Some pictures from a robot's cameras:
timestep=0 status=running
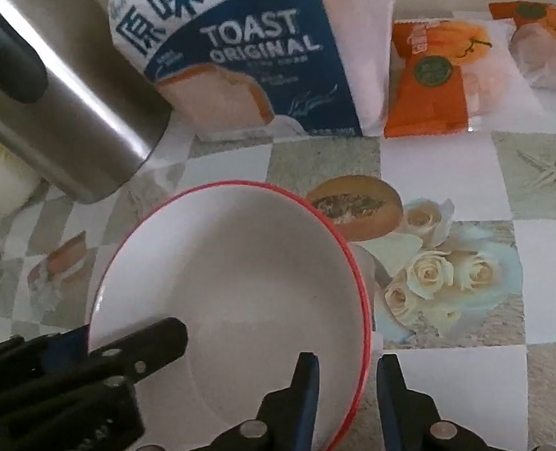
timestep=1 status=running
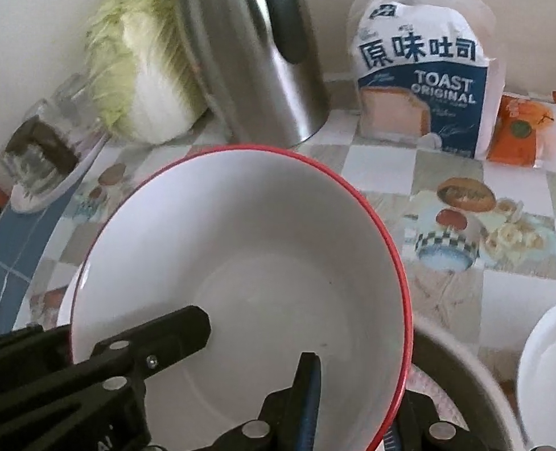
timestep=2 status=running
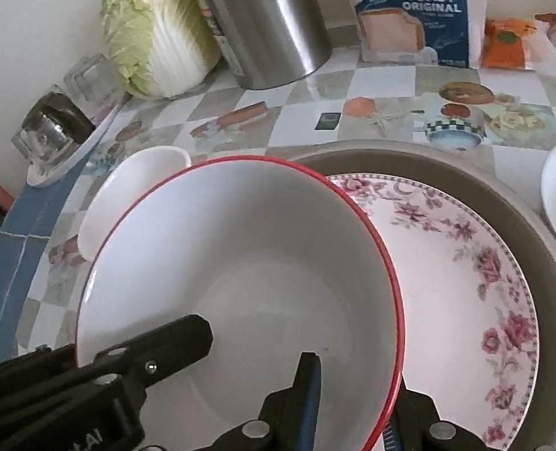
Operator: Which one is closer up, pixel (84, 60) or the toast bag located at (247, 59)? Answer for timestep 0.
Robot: toast bag located at (247, 59)
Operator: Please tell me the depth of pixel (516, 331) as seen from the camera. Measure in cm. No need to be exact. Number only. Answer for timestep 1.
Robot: 20
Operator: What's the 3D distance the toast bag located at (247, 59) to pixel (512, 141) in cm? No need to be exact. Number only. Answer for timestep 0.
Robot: 15
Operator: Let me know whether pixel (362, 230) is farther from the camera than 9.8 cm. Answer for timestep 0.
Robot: yes
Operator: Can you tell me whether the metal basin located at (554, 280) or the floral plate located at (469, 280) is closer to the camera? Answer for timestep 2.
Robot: metal basin
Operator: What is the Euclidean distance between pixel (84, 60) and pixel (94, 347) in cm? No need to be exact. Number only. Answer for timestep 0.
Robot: 18
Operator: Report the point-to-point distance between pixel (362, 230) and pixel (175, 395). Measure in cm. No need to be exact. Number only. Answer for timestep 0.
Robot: 12
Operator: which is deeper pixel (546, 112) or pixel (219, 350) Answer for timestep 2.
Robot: pixel (546, 112)
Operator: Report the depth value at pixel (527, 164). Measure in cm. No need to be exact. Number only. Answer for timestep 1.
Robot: 26
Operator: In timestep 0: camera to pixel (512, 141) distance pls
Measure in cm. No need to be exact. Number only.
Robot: 16
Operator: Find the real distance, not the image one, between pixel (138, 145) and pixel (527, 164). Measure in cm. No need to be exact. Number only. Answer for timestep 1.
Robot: 48
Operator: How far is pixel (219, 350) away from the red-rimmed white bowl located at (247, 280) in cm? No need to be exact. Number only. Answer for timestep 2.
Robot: 3
